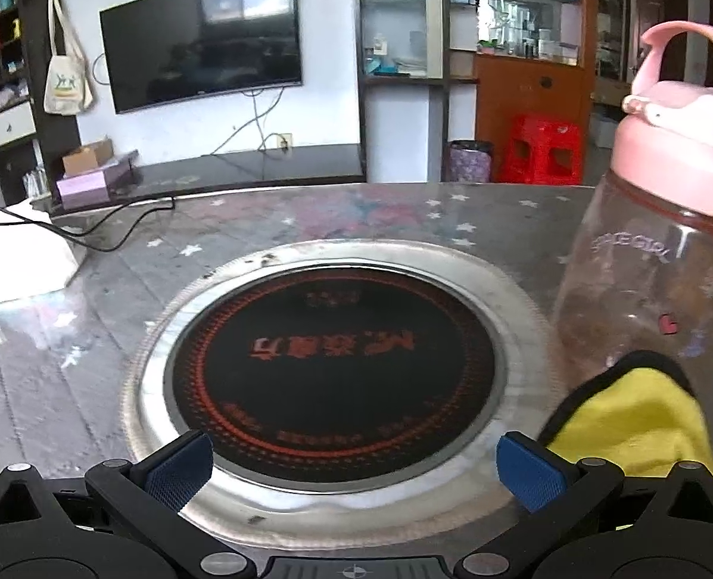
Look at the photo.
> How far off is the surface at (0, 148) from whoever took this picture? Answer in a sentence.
It's about 68.8 inches away.
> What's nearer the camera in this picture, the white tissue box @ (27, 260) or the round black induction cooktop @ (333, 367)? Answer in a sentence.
The round black induction cooktop is in front.
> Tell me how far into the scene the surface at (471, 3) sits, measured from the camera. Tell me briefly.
Somewhere near 71.9 inches.
